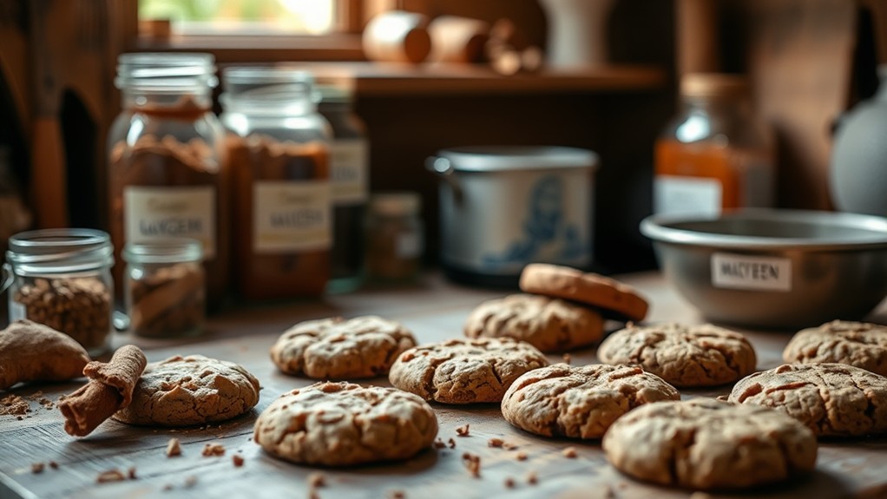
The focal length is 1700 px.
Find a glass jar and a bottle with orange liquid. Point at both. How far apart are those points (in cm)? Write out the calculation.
Glass jar: pixel (168, 160), depth: about 108.1 cm
Bottle with orange liquid: pixel (713, 152), depth: about 127.2 cm
Difference in the image plane: about 37.8 cm
Depth difference = 127.2 - 108.1 = 19.1 cm
Straight-line distance = sqrt(difference in the image plane^2 + depth difference^2) = sqrt(37.8^2 + 19.1^2) = 42.4 cm
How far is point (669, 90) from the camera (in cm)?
140.4
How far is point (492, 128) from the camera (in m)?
1.404
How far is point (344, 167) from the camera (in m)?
1.221
